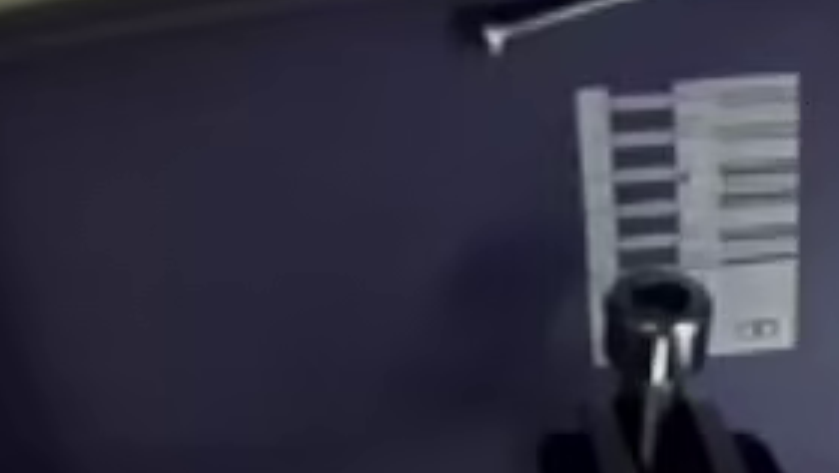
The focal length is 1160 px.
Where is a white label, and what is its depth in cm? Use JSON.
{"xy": [687, 148], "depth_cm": 18.0}
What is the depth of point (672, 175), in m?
0.182
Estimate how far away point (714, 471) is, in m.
0.155
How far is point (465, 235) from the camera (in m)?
0.188
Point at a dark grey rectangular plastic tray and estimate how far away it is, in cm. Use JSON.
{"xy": [205, 196], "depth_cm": 18.5}
